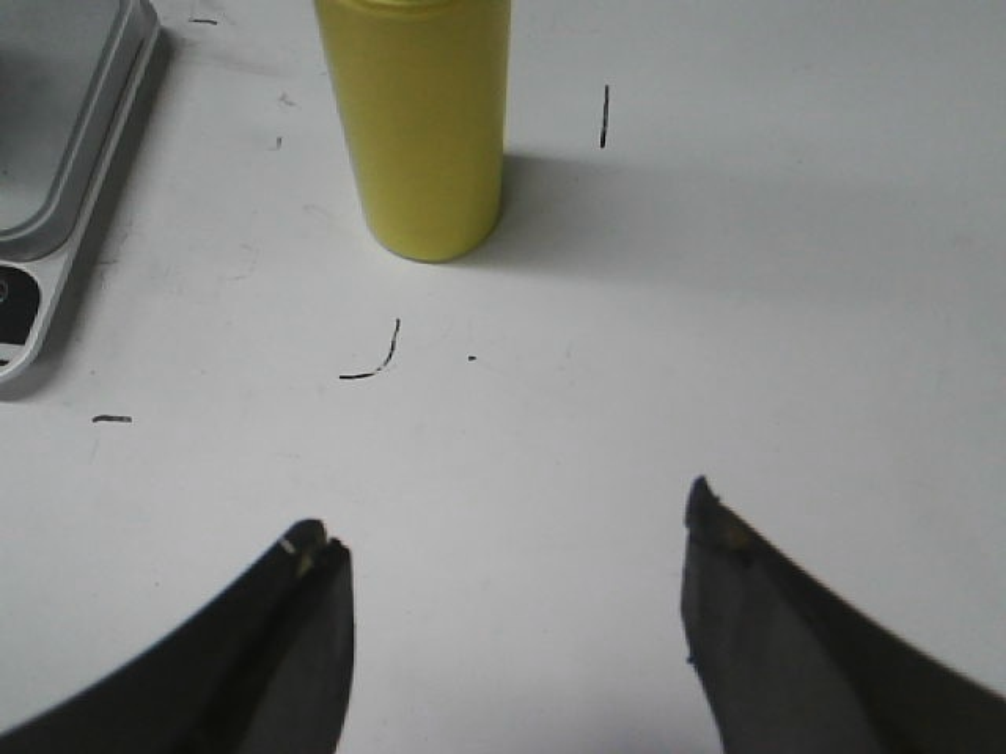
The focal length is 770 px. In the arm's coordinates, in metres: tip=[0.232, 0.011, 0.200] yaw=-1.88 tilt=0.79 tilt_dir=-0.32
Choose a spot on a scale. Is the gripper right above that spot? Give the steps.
Scale: pixel (74, 58)
Spot straight below the gripper: (510, 660)
Gap right in the picture ≈ -0.186 m
Gap up in the picture ≈ 0.243 m
Picture right, in the arm's axes = (cos(yaw), sin(yaw)) = (cos(-1.88), sin(-1.88)) = (-0.304, -0.953)
Picture up, in the arm's axes = (-sin(yaw), cos(yaw)) = (0.953, -0.304)
Move = gap right · picture right + gap up · picture up = -0.186 · (-0.304, -0.953) + 0.243 · (0.953, -0.304) = (0.288, 0.103) m
New position = tip + move = (0.232, 0.011) + (0.288, 0.103) = (0.520, 0.114) m
Length of the move = √(0.288² + 0.103²) = 0.306 m
Lined up (within 0.02 m)? 0.306 ≥ 0.02, so no
